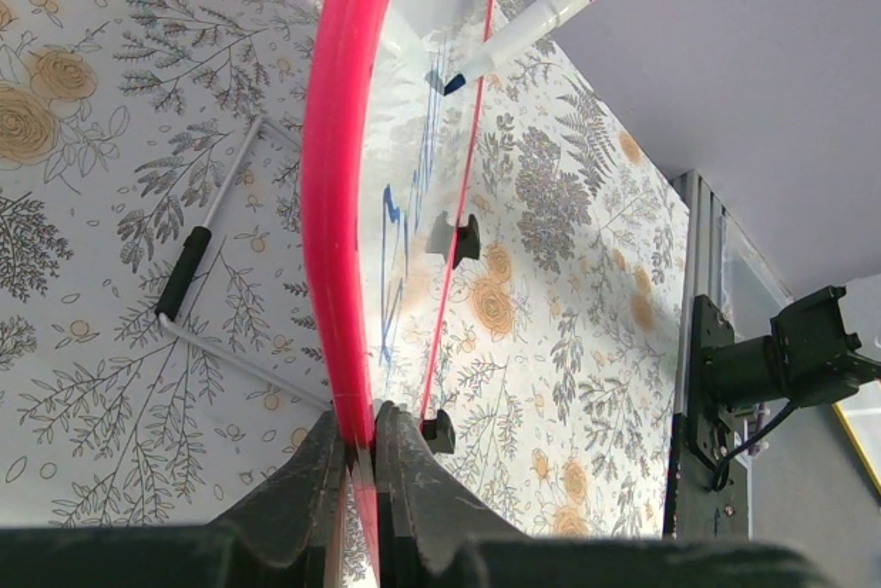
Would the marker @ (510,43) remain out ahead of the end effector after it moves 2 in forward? yep
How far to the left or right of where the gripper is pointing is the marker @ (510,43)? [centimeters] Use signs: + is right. 3.9
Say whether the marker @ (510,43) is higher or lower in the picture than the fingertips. higher
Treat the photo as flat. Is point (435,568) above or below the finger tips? below
